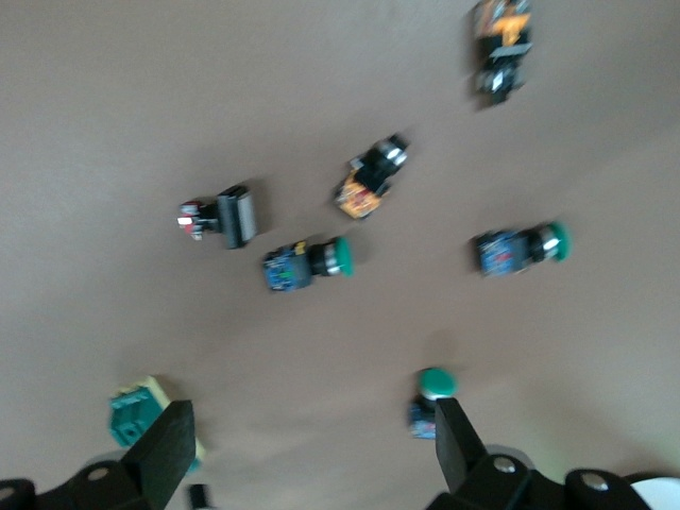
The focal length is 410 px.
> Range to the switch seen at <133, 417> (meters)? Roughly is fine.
0.41
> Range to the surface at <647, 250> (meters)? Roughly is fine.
0.41
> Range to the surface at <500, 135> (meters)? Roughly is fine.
0.36
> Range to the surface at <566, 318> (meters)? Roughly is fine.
0.44
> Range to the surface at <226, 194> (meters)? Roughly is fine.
0.35
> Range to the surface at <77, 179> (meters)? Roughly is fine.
0.36
